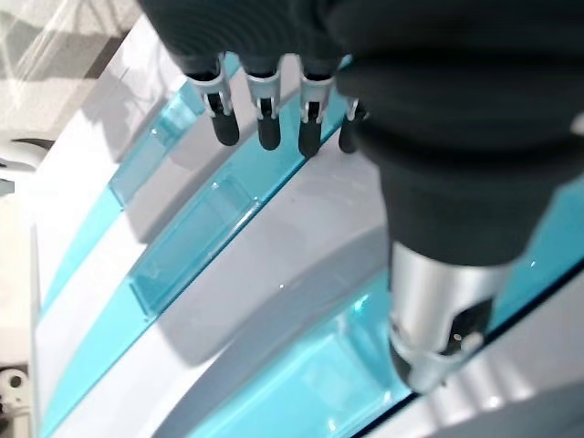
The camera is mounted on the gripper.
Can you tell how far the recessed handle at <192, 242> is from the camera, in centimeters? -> 23.0
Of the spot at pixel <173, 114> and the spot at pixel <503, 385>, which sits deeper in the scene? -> spot at pixel <173, 114>
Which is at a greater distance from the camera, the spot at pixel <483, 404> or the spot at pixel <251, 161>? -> spot at pixel <251, 161>
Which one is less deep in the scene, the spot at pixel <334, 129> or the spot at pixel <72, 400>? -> spot at pixel <334, 129>
